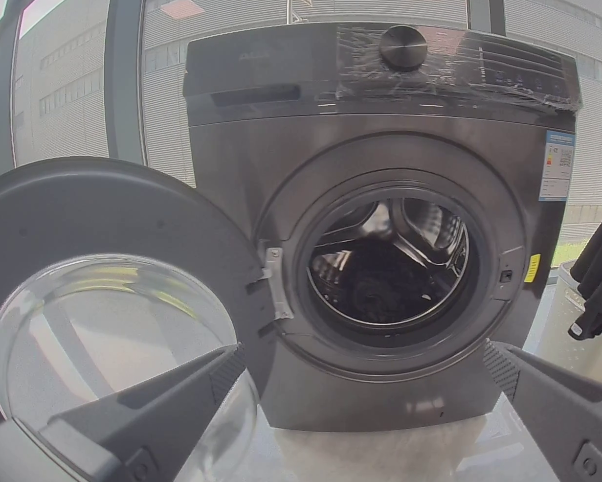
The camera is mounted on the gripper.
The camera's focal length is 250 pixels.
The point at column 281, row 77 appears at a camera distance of 27.8cm.
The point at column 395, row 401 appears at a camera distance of 48.5cm.
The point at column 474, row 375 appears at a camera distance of 42.9cm.
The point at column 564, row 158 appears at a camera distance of 24.0cm.
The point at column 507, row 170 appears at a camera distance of 27.1cm.
